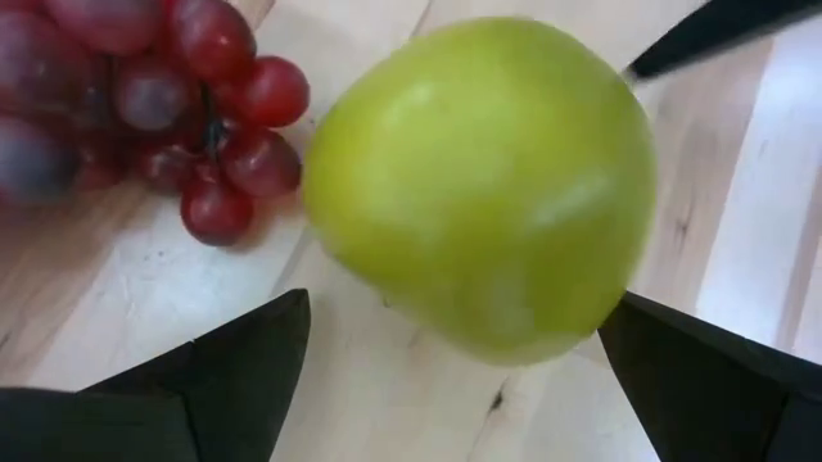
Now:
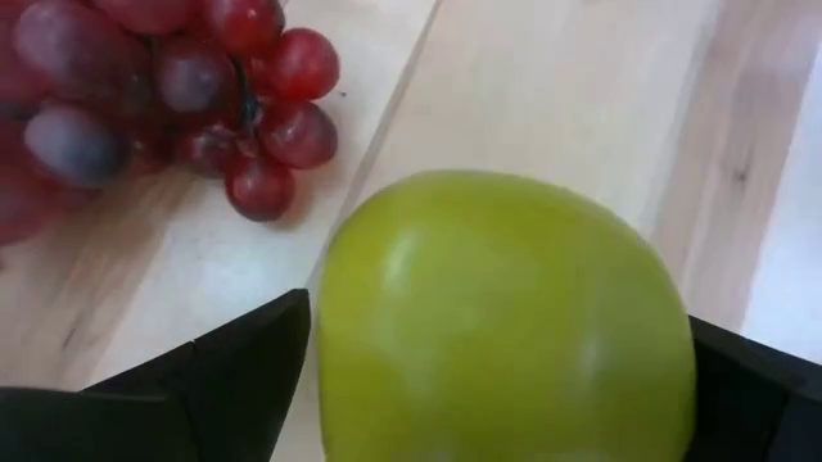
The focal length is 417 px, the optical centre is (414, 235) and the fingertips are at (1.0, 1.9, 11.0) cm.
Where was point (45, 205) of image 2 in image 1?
out of view
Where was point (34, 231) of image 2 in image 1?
out of view
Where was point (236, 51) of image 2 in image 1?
[204, 76]
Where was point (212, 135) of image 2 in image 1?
[171, 155]
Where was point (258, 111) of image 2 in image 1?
[222, 136]
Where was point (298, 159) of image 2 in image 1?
[259, 189]
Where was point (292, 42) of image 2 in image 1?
[262, 71]
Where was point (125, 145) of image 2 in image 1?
[75, 161]
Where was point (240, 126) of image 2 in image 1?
[201, 149]
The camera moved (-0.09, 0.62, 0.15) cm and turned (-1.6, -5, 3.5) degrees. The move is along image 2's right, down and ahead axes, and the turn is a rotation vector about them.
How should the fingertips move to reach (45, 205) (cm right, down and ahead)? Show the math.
Match in image 1: out of view, so can't triangulate
Depth ≈ 9.3 cm
Right of the camera = (x − centre x) × depth / focal length = (45 − 414) × 9.3 / 417 = -8.2 cm
Down from the camera = (y − centre y) × depth / focal length = (205 − 235) × 9.3 / 417 = -0.7 cm
From the fingertips = (right, down, depth) − fingertips = (-8.2, -0.7, 9.3) − (1.0, 1.9, 11.0) = (-9.2, -2.6, -1.7) cm
Between the fingers? no
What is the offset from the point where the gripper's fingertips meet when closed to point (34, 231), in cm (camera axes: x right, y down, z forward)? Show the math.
Match in image 1: out of view, so can't triangulate
Depth ≈ 9.4 cm
Right of the camera ≈ -8.7 cm
Down from the camera ≈ -0.1 cm
From the fingertips = (right, down, depth) − fingertips = (-8.7, -0.1, 9.4) − (1.0, 1.9, 11.0) = (-9.7, -2.0, -1.6) cm
Between the fingers? no
